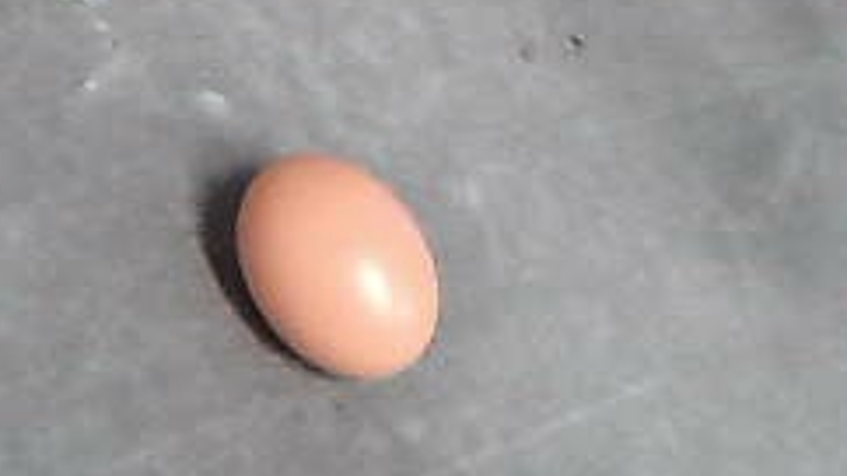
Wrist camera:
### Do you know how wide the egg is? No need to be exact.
About 0.04 m across.

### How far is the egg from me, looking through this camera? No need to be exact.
Estimated at 0.37 m.

